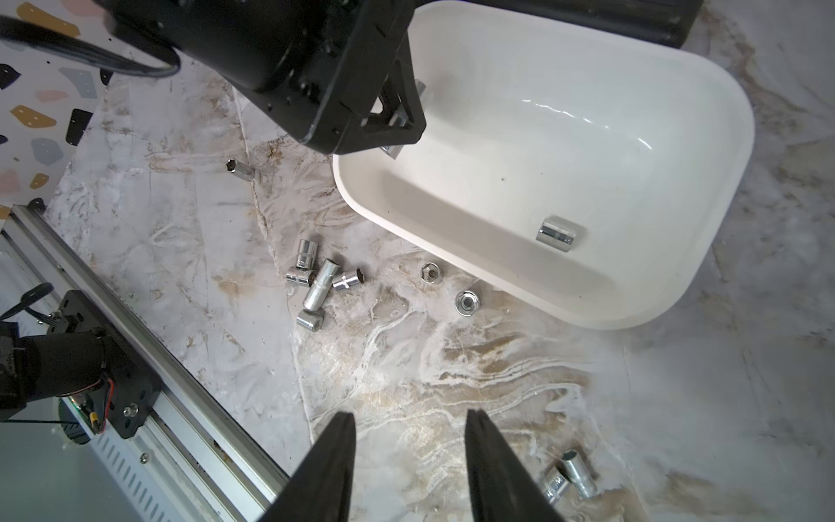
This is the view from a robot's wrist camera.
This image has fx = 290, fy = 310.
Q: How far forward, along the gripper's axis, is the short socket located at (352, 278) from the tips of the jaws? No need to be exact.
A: 17 centimetres
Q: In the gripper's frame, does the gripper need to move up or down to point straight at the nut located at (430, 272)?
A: down
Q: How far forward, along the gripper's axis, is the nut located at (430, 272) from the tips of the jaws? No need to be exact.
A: 16 centimetres
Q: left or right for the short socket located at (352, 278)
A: left
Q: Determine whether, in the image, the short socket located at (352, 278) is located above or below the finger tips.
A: above
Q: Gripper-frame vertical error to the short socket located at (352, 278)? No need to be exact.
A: down by 5 centimetres
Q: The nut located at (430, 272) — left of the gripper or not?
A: no
